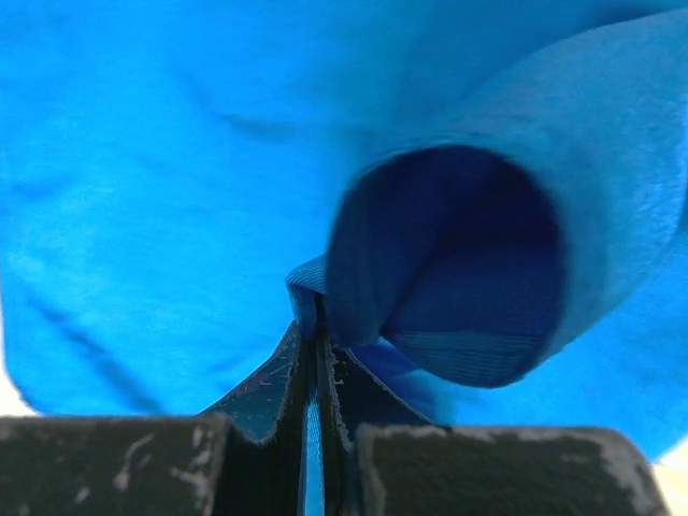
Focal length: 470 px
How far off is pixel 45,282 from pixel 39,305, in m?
0.013
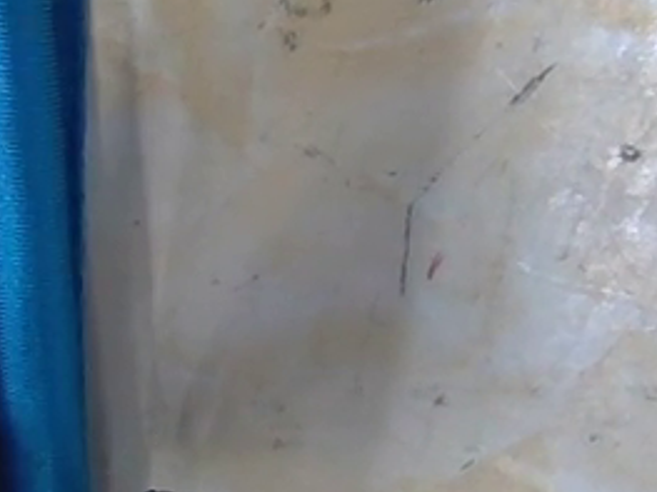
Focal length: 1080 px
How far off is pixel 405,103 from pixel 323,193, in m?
0.014
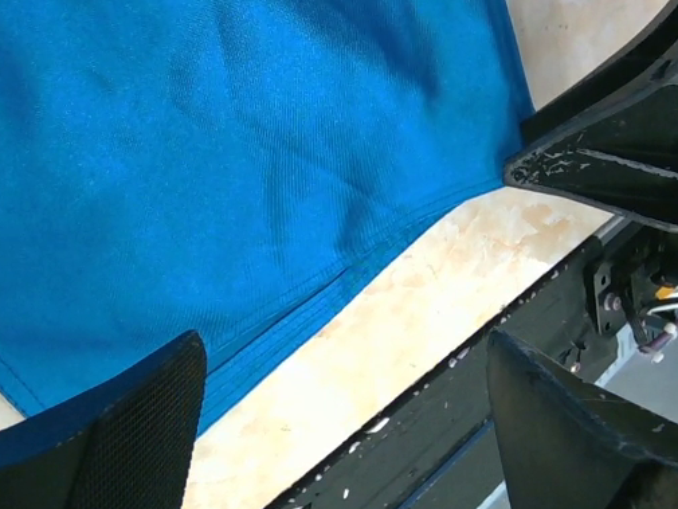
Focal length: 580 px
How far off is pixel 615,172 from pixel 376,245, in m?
0.109
